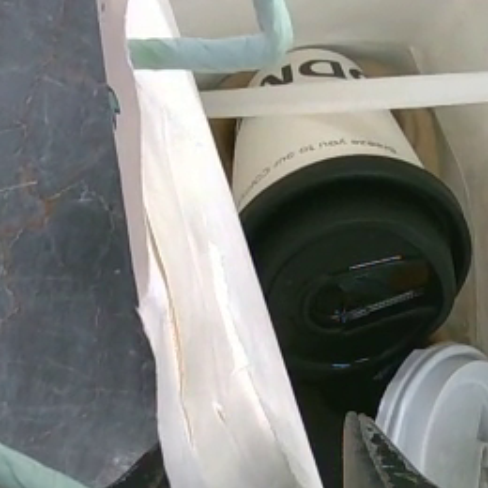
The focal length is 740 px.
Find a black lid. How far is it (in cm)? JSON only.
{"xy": [359, 239], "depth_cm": 23.0}
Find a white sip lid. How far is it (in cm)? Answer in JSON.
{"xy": [455, 413], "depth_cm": 24.7}
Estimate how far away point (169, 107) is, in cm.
11.8
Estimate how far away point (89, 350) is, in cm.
35.6
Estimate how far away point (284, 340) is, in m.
0.246
